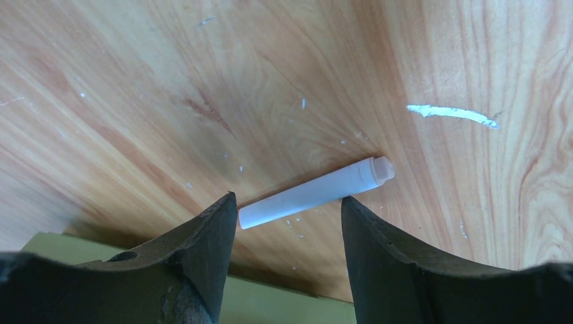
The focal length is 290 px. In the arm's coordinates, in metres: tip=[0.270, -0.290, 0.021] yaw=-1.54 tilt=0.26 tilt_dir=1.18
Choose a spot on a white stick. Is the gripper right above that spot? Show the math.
White stick: at (314, 193)
Going straight down, the gripper lands at: (290, 194)
Offset right in the image ~ 0.012 m
Offset up in the image ~ 0.006 m
Image right, in the arm's axes = (cos(yaw), sin(yaw)) = (cos(-1.54), sin(-1.54)) = (0.031, -1.000)
Image up, in the arm's axes = (-sin(yaw), cos(yaw)) = (1.000, 0.031)
Move = offset right * image right + offset up * image up = 0.012 * (0.031, -1.000) + 0.006 * (1.000, 0.031) = (0.006, -0.012) m
Goal = tip + move = (0.270, -0.290) + (0.006, -0.012) = (0.276, -0.302) m
Distance to move = sqrt(0.006**2 + (-0.012)**2) = 0.013 m
Lined up (within 0.02 m)? 0.013 < 0.02, so yes
